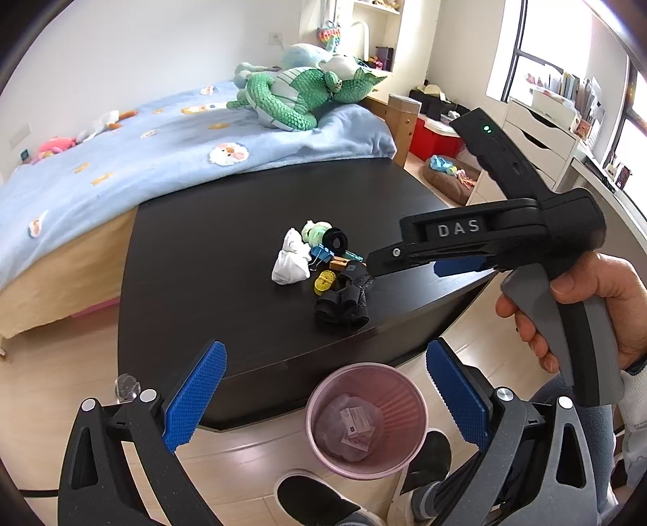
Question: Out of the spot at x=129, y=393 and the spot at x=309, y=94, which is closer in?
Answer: the spot at x=129, y=393

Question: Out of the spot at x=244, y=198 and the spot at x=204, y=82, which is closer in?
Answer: the spot at x=244, y=198

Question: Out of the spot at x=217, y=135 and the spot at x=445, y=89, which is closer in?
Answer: the spot at x=217, y=135

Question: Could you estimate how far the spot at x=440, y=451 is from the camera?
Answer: approx. 43.4 cm

